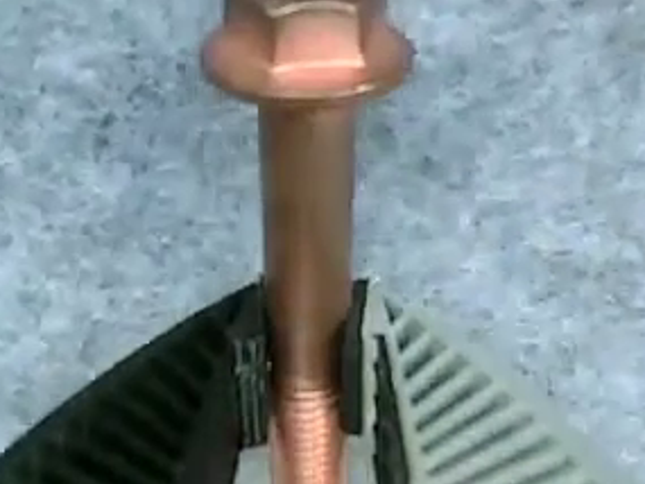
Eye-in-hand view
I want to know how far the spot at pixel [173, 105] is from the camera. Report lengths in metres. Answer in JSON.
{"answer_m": 0.117}

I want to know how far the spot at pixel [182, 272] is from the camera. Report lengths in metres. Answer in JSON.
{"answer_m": 0.130}

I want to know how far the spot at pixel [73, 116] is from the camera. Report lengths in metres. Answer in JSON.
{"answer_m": 0.118}

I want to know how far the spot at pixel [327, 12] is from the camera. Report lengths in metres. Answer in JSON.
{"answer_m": 0.091}

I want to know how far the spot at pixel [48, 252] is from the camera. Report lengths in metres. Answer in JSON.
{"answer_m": 0.128}

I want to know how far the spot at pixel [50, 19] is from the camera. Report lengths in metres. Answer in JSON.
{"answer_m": 0.112}

